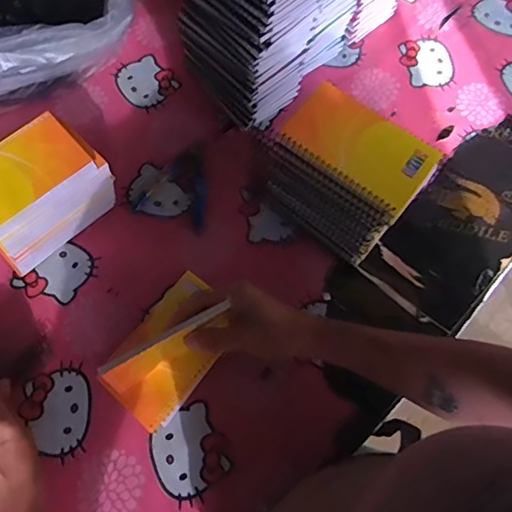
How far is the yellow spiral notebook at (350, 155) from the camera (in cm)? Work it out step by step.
Opposite edges: (299, 105), (422, 186)
Real size ≈ 13.4 cm
Size in pixels = √((422 − 299)² + (186 − 105)²) = 147 px
Focal length ≈ 520 px
Distance from the camera = focal length × real size ÷ size in pixels = 520 × 13.4 ÷ 147 = 47.4 cm
